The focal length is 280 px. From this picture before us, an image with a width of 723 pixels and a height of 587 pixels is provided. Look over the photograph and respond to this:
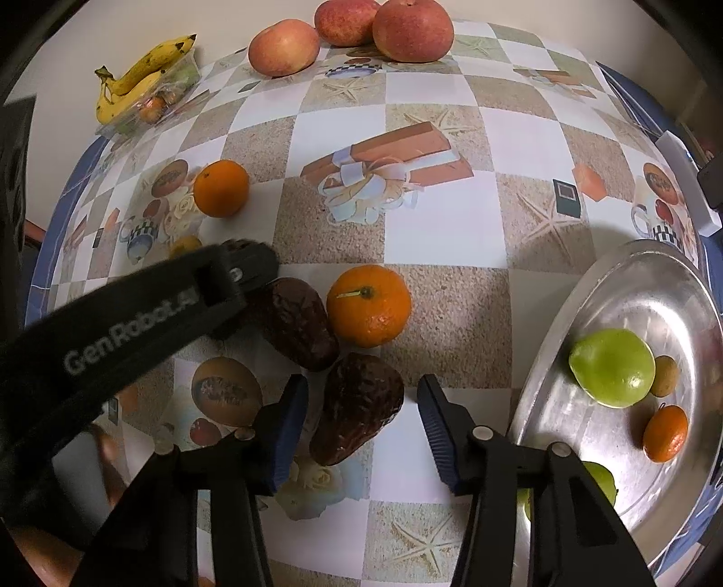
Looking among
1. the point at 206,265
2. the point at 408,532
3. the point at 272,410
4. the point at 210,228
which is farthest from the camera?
the point at 210,228

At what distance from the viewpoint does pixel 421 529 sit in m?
0.109

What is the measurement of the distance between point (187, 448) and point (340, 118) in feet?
0.809

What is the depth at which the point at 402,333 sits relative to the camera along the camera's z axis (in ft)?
0.437

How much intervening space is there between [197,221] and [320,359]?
0.482 feet

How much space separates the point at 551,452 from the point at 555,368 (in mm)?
58

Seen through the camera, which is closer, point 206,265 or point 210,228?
point 206,265

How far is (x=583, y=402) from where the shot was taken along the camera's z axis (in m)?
0.107

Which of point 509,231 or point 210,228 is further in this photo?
point 210,228

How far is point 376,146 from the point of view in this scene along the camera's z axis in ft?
0.502

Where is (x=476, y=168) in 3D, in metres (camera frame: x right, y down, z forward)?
(0.070, -0.086, 0.140)

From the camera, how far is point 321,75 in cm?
18.6

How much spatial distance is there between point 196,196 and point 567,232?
0.230 meters

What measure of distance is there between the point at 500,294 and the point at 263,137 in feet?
0.646

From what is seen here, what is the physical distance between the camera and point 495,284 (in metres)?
0.130

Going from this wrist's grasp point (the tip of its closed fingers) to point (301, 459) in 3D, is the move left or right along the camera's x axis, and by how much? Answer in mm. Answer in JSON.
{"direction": "left", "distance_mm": 32}

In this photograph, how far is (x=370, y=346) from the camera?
4.71 inches

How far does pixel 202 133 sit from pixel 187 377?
0.726 feet

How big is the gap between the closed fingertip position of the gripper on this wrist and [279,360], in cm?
4.6

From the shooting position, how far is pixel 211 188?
139mm

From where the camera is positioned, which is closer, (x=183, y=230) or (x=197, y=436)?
(x=197, y=436)

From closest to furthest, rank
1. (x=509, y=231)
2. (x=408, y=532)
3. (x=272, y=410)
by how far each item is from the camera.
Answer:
(x=272, y=410) → (x=408, y=532) → (x=509, y=231)

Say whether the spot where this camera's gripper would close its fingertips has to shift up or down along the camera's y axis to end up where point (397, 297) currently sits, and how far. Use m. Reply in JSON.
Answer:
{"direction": "up", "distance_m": 0.042}

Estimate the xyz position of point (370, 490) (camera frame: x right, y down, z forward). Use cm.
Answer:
(0.5, 9.0, 11.9)

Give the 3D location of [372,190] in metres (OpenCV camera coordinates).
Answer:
(0.007, -0.069, 0.150)

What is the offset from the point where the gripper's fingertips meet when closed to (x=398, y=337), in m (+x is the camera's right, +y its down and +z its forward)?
(0.017, -0.023, 0.004)

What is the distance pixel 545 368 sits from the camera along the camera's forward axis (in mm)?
88
